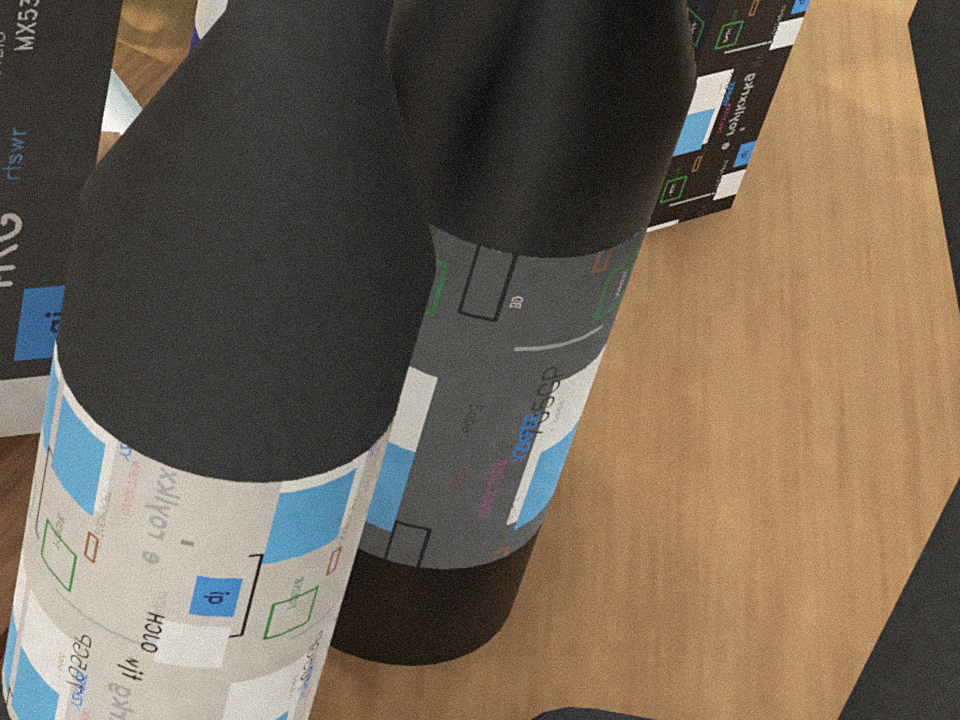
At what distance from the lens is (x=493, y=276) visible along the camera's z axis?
0.595 metres

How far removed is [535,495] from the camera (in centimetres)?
66.1

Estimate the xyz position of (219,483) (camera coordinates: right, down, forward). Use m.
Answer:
(-0.054, 0.026, 0.512)

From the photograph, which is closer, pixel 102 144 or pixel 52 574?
pixel 52 574

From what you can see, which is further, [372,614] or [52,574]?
[372,614]

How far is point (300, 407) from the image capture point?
0.501 m

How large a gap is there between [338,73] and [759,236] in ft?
1.395

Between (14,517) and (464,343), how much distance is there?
15.0 centimetres

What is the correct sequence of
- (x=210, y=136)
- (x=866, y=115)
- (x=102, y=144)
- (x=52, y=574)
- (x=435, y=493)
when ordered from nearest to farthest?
1. (x=210, y=136)
2. (x=52, y=574)
3. (x=435, y=493)
4. (x=102, y=144)
5. (x=866, y=115)

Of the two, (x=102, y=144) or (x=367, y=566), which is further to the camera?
(x=102, y=144)

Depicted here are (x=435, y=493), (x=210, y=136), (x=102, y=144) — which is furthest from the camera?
(x=102, y=144)

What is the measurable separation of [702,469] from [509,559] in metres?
0.122

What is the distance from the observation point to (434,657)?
0.689 metres

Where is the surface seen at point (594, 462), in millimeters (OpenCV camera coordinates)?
(36, 32, 769)

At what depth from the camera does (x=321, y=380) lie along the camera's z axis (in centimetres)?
49.8

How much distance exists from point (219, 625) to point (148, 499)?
0.039 m

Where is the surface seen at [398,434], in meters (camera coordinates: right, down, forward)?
(-0.021, 0.019, 0.633)

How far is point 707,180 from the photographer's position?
86.5 cm

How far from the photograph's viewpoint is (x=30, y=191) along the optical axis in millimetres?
641

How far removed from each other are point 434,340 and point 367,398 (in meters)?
0.100

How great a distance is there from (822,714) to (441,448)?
0.512 ft

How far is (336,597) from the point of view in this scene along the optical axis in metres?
0.566

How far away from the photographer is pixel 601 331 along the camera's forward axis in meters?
0.628
